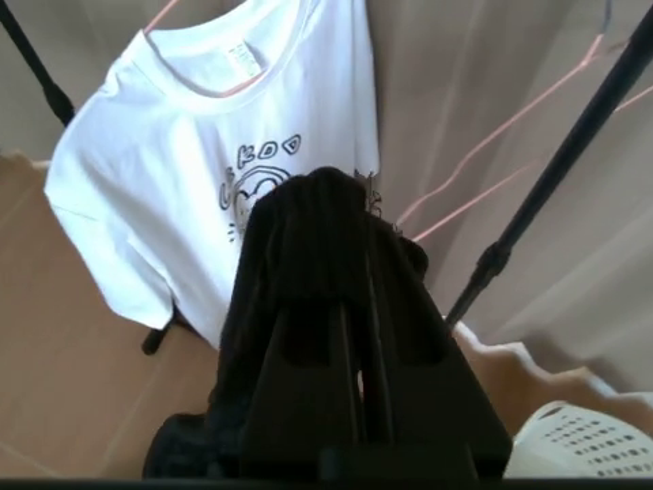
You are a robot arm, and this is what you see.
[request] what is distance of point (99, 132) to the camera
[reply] around 42.8 centimetres
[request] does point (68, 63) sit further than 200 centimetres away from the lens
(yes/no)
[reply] no
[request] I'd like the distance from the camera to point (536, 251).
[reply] around 92.4 centimetres
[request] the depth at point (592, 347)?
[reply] around 111.5 centimetres
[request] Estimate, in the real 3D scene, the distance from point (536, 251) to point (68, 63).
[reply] around 111.7 centimetres
